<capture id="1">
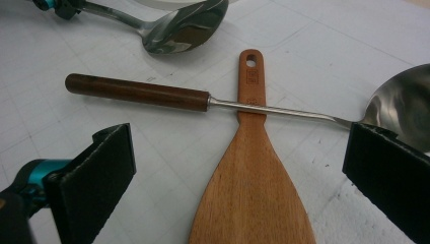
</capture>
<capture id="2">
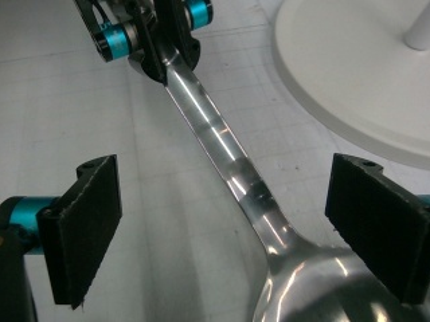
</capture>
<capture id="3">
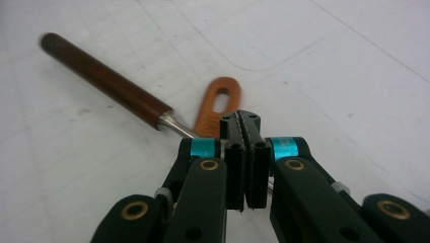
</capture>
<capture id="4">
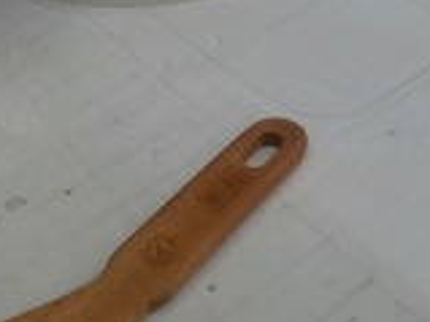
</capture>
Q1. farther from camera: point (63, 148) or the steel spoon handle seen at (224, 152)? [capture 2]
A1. point (63, 148)

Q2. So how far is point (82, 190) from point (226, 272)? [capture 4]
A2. 2.6 in

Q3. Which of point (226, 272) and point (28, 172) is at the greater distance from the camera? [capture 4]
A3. point (28, 172)

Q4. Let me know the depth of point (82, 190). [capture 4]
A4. 8.8 in

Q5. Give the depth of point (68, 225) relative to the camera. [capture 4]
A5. 8.4 in

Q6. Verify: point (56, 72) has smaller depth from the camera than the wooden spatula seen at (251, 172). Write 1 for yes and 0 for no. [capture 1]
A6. 0

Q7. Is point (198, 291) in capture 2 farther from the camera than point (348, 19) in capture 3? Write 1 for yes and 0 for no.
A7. 0

